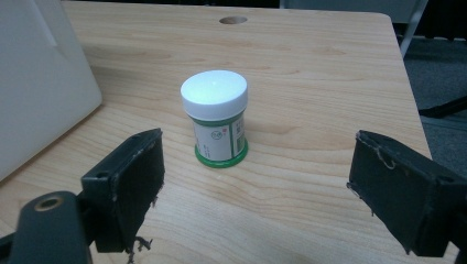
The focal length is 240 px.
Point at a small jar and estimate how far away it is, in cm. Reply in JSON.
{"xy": [215, 89], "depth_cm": 14.0}
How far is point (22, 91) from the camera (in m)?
0.16
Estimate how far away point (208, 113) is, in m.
0.13
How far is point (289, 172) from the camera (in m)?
0.16
